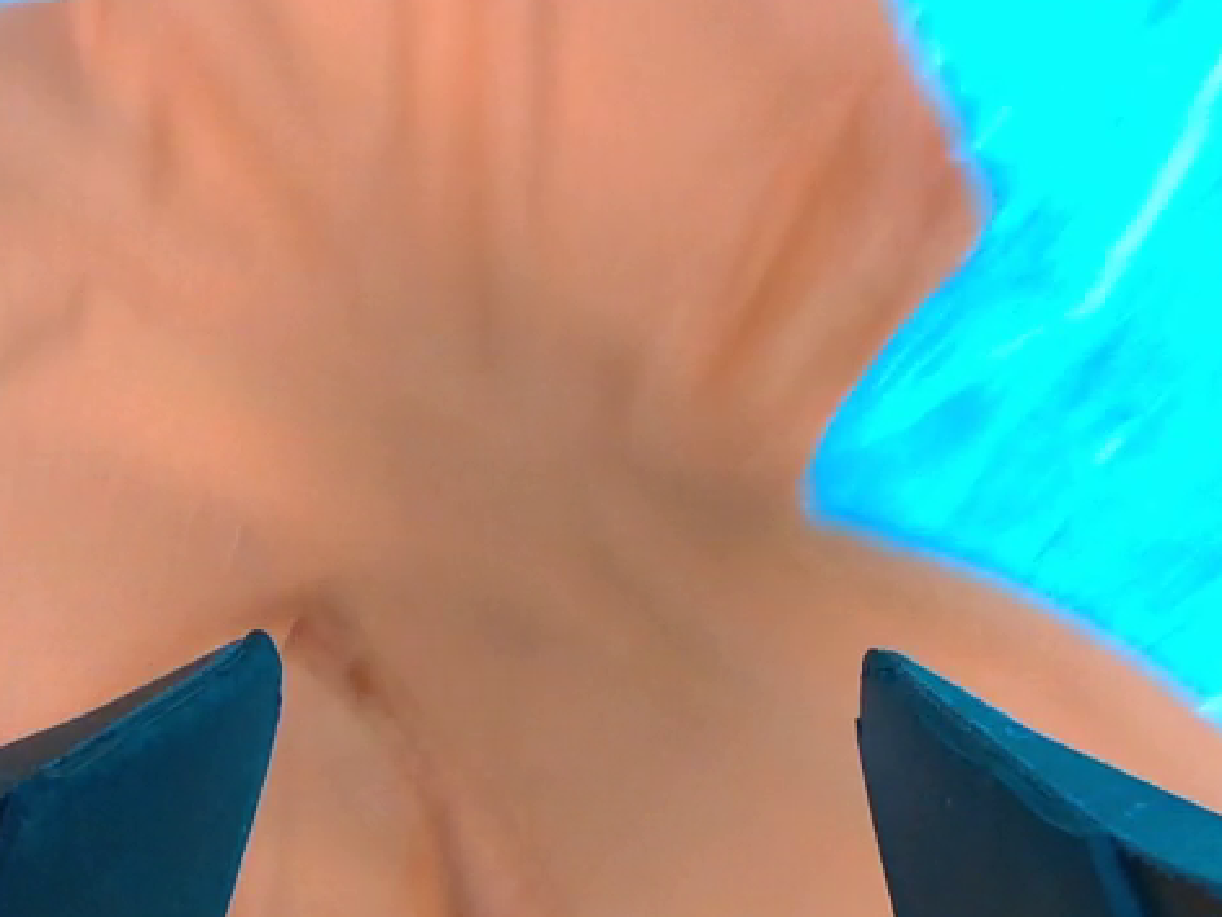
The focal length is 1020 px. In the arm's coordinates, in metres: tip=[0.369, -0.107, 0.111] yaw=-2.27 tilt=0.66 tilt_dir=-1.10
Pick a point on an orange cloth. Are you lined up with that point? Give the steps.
Orange cloth: at (397, 294)
Spot straight below the gripper: (457, 508)
Error right in the image ≈ -0.012 m
Error up in the image ≈ 0.050 m
Image right, in the arm's axes = (cos(yaw), sin(yaw)) = (cos(-2.27), sin(-2.27)) = (-0.644, -0.765)
Image up, in the arm's axes = (-sin(yaw), cos(yaw)) = (0.765, -0.644)
Move = error right × image right + error up × image up = -0.012 × (-0.644, -0.765) + 0.050 × (0.765, -0.644) = (0.046, -0.023) m
New position = tip + move = (0.369, -0.107) + (0.046, -0.023) = (0.415, -0.130) m
Distance to move = √(0.046² + (-0.023)²) = 0.051 m
Lined up (within 0.02 m)? 0.051 ≥ 0.02, so no
